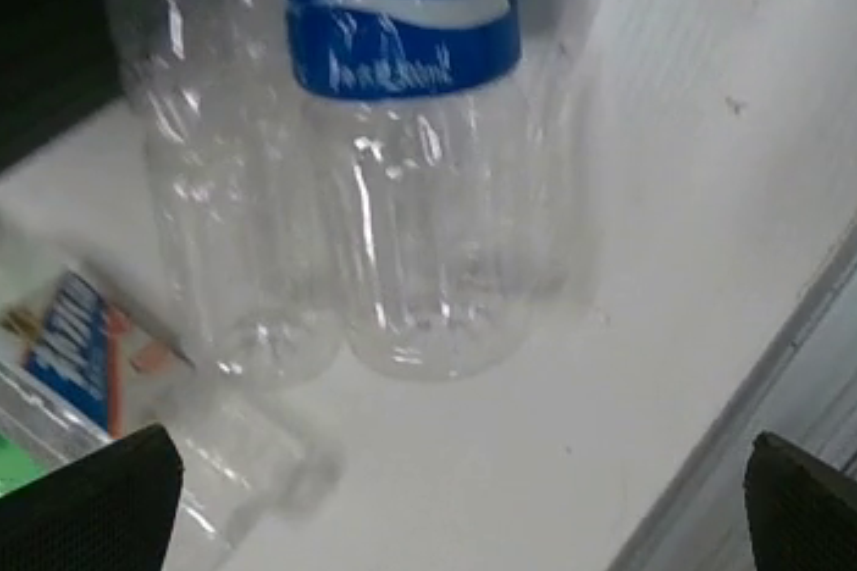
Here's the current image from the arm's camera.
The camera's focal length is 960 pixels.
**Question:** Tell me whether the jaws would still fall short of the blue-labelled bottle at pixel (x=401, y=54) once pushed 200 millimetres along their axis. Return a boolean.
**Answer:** False

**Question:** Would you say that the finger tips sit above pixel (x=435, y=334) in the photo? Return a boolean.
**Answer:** False.

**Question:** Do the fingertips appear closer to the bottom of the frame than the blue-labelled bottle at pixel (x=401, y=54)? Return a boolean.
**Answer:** True.

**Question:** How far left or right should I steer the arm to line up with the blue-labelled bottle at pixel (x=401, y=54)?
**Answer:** Left 0.8 inches.

